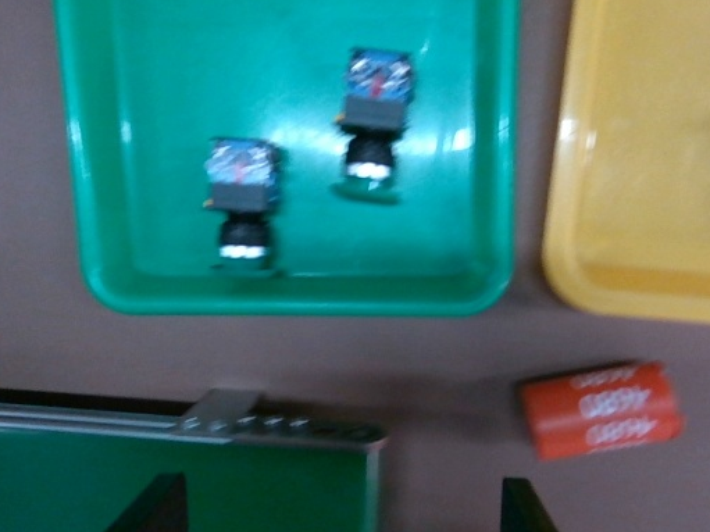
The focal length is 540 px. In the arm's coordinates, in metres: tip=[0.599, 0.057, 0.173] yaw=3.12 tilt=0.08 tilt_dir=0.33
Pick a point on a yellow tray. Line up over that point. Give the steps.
Yellow tray: pixel (660, 231)
Going straight down, the gripper lands at: (385, 349)
Gap right in the image ≈ 0.162 m
Gap up in the image ≈ 0.073 m
Image right, in the arm's axes = (cos(yaw), sin(yaw)) = (cos(3.12), sin(3.12)) = (-1.000, 0.022)
Image up, in the arm's axes = (-sin(yaw), cos(yaw)) = (-0.022, -1.000)
Move = gap right × image right + gap up × image up = 0.162 × (-1.000, 0.022) + 0.073 × (-0.022, -1.000) = (-0.164, -0.069) m
New position = tip + move = (0.599, 0.057) + (-0.164, -0.069) = (0.435, -0.012) m
Distance to move = √((-0.164)² + (-0.069)²) = 0.178 m
Lined up before moving (within 0.02 m)? 0.178 ≥ 0.02, so no
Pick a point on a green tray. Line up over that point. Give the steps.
Green tray: pixel (184, 53)
Going straight down, the gripper lands at: (385, 349)
Gap right in the image ≈ -0.117 m
Gap up in the image ≈ 0.181 m
Image right, in the arm's axes = (cos(yaw), sin(yaw)) = (cos(3.12), sin(3.12)) = (-1.000, 0.022)
Image up, in the arm's axes = (-sin(yaw), cos(yaw)) = (-0.022, -1.000)
Move = gap right × image right + gap up × image up = -0.117 × (-1.000, 0.022) + 0.181 × (-0.022, -1.000) = (0.113, -0.184) m
New position = tip + move = (0.599, 0.057) + (0.113, -0.184) = (0.712, -0.127) m
Distance to move = √(0.113² + (-0.184)²) = 0.216 m
Lined up before moving (within 0.02 m)? 0.216 ≥ 0.02, so no
